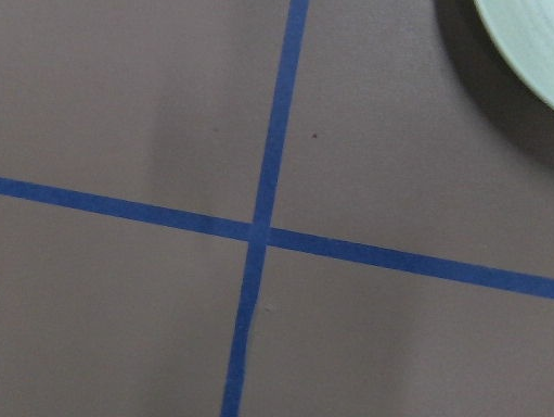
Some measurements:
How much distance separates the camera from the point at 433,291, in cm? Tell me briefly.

It's roughly 26.2 cm from the lens.

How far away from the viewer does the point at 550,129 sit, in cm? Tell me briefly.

Depth: 25.5 cm.

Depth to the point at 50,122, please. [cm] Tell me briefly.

I'd say 28.4 cm.

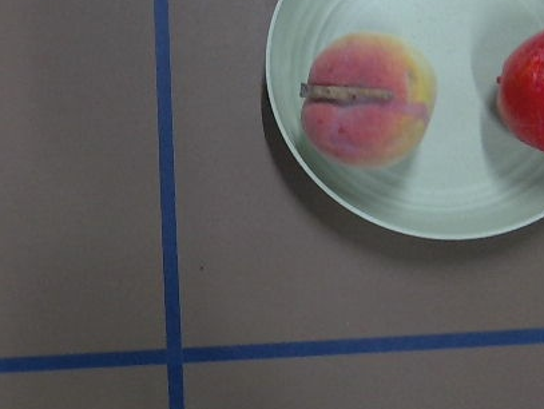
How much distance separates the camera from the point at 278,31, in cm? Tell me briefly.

It's roughly 39.6 cm from the lens.

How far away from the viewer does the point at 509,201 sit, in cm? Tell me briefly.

Depth: 40.1 cm.

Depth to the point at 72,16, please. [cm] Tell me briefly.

I'd say 42.0 cm.

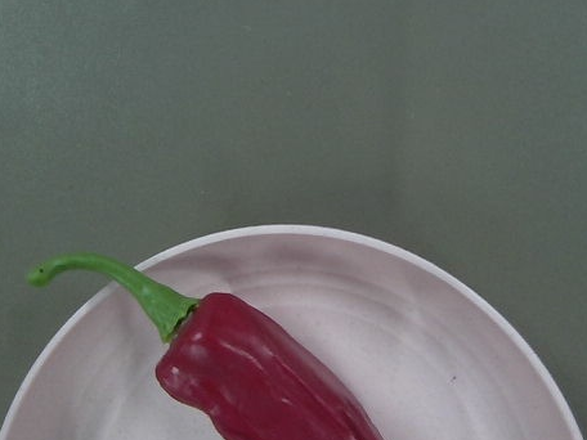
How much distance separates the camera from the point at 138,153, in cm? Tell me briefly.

It's roughly 24.4 cm from the lens.

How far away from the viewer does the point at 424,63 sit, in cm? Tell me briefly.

Depth: 23.0 cm.

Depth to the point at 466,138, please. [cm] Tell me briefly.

I'd say 22.5 cm.

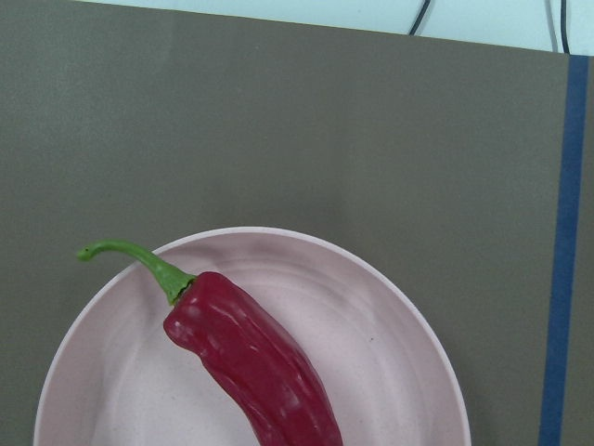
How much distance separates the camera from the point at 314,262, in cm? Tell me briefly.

It's roughly 21.6 cm from the lens.

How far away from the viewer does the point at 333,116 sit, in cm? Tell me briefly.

Depth: 24.4 cm.

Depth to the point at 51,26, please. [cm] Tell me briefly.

I'd say 26.8 cm.

